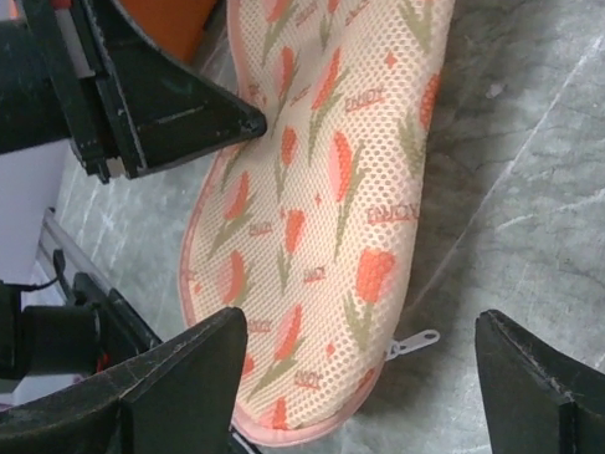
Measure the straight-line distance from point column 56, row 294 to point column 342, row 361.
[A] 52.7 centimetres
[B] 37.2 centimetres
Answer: [A]
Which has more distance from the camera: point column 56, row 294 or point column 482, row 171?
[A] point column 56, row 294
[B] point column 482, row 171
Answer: [A]
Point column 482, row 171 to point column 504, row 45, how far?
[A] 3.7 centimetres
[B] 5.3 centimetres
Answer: [B]
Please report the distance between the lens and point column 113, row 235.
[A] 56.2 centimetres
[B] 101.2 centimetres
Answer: [A]
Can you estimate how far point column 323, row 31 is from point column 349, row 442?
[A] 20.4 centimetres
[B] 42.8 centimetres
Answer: [A]
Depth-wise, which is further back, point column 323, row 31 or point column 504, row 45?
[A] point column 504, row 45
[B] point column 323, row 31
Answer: [B]
